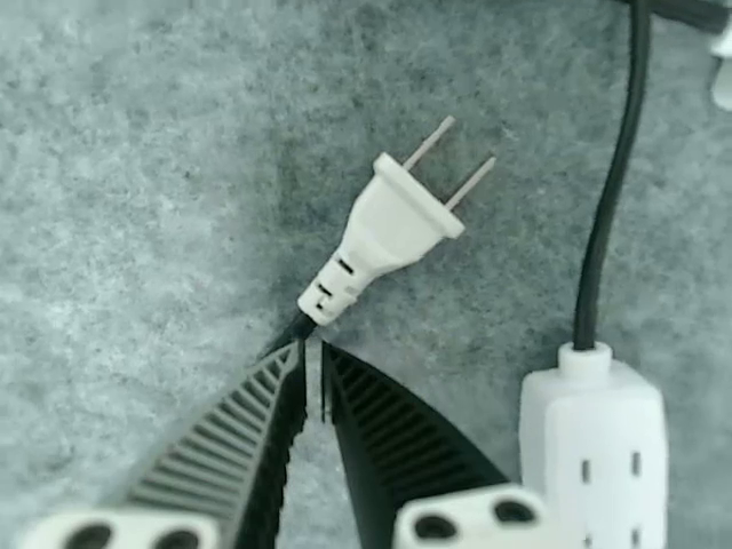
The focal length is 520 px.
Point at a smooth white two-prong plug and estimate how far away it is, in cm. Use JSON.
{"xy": [389, 229], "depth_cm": 11.0}
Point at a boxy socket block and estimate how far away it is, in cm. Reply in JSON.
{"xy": [595, 439], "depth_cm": 11.8}
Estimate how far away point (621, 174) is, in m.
0.11
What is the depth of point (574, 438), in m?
0.12
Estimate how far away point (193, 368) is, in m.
0.13
